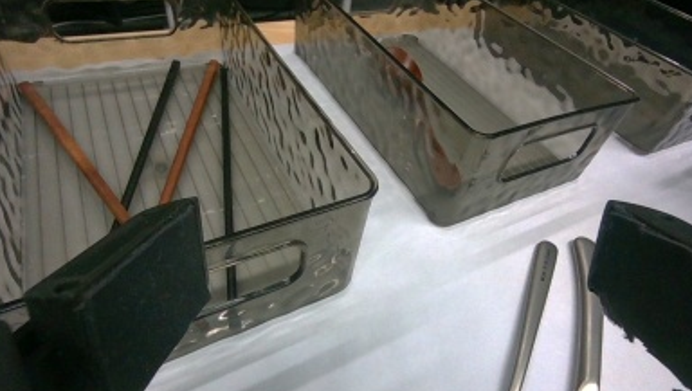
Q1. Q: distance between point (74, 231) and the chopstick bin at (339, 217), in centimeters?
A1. About 15.9 cm

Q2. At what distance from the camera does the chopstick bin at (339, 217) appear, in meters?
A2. About 0.161 m

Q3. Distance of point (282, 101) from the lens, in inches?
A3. About 9.6 in

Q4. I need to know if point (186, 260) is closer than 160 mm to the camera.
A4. Yep

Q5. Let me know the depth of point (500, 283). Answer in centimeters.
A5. About 23.1 cm

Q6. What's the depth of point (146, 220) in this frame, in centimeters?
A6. About 7.3 cm

